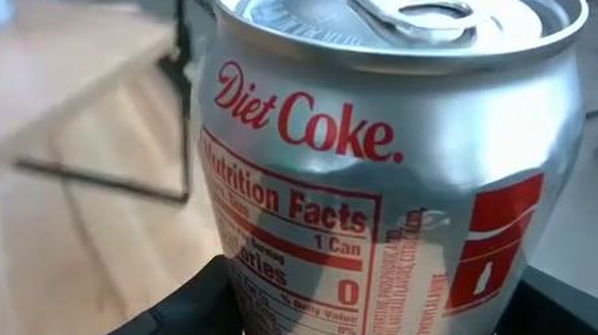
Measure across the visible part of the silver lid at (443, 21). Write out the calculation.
Physical size ≈ 4.6 cm
Endpoints: (227, 21), (584, 21)
Size in pixels = 584 - 227 = 357 px
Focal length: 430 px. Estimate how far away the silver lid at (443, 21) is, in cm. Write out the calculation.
Distance from the camera = focal length × physical size / size in pixels = 430 × 4.6 / 357 = 5.5 cm
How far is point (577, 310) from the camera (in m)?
0.07
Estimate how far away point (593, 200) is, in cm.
201.2
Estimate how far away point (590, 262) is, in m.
1.66
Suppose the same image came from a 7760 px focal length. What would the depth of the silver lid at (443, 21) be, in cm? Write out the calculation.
Distance from the camera = focal length × physical size / size in pixels = 7760 × 4.6 / 357 = 100.0 cm
